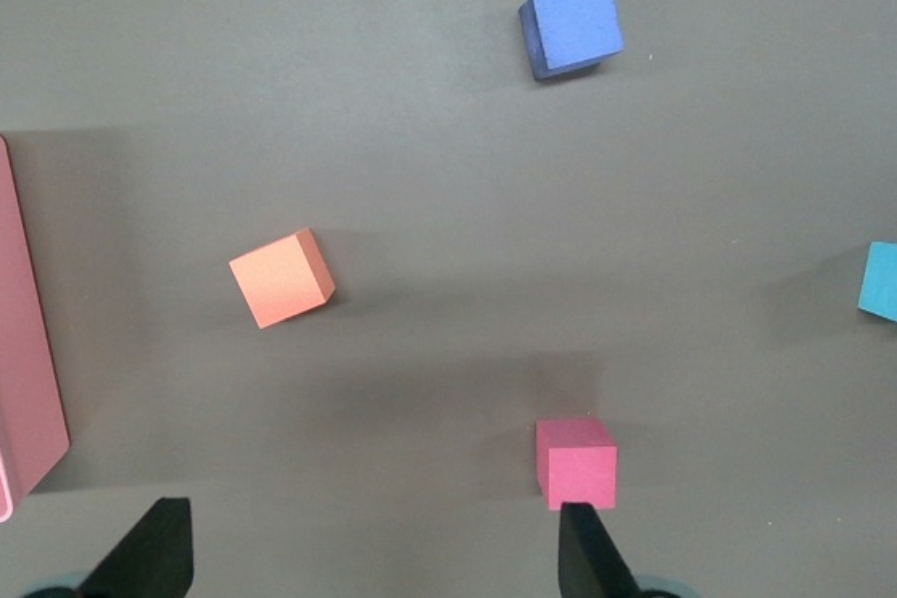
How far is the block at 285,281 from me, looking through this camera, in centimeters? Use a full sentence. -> Measured from the camera, the block at 285,281 is 49.7cm away.
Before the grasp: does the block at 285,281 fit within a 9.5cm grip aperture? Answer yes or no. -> Yes
